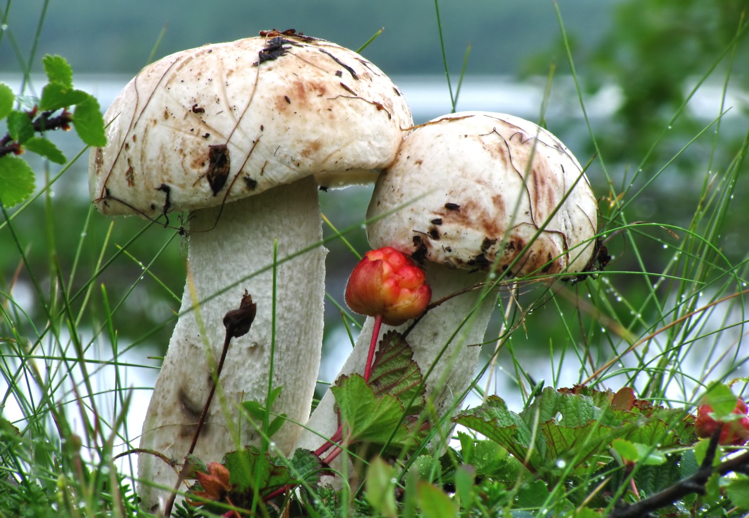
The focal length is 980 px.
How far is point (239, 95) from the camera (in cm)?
21.9
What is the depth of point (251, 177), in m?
0.218
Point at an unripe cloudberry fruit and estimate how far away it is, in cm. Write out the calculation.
Position in the image: (388, 286)
Endpoints: (350, 275), (429, 299)
Span in pixels = √((429 - 350)² + (299 - 275)²) = 83 px
Physical span ≈ 1.9 cm
Depth = focal length × physical span / span in pixels = 980 × 1.9 / 83 = 22.4 cm
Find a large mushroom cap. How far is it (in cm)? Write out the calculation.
Position in the image: (244, 123)
Endpoints: (89, 159), (402, 94)
Span in pixels = √((402 - 89)² + (159 - 94)²) = 320 px
Physical span ≈ 7.2 cm
Depth = focal length × physical span / span in pixels = 980 × 7.2 / 320 = 22.1 cm
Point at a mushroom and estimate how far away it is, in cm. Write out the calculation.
Position in the image: (471, 231)
Endpoints: (315, 447), (534, 126)
Span in pixels = √((534 - 315)² + (447 - 126)²) = 389 px
Physical span ≈ 9.0 cm
Depth = focal length × physical span / span in pixels = 980 × 9.0 / 389 = 22.7 cm
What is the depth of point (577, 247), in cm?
23.4
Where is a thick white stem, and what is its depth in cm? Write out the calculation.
Position in the image: (248, 350)
Endpoints: (156, 510), (302, 180)
Span in pixels = √((302 - 156)² + (510 - 180)²) = 361 px
Physical span ≈ 9.0 cm
Depth = focal length × physical span / span in pixels = 980 × 9.0 / 361 = 24.4 cm
